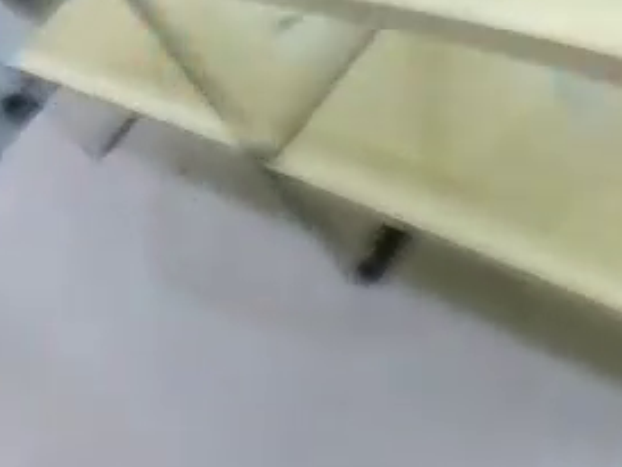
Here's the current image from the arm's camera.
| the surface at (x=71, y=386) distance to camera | 75 cm |
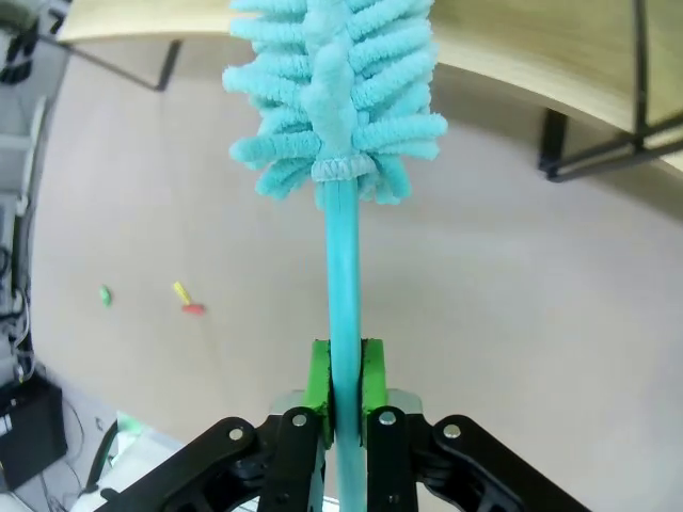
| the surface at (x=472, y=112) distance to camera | 32 cm |
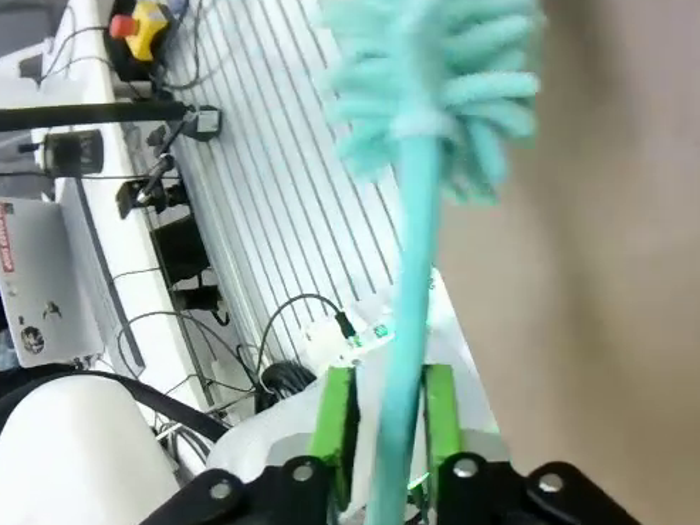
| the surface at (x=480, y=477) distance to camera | 9 cm |
